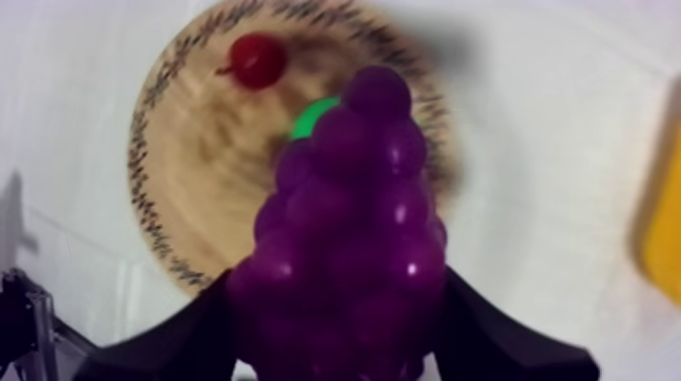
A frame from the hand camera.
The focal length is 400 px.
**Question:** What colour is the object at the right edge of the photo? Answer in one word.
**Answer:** Yellow

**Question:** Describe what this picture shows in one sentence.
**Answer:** A gripper holds a bunch of purple toy grapes over a round, patterned plate with a small red fruit and something green on it, on a white surface.

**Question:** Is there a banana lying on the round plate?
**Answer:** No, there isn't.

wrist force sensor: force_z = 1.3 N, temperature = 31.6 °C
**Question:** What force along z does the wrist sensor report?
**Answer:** 1.3 N

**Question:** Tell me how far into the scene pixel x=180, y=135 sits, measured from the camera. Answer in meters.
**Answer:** Roughly 0.345 meters

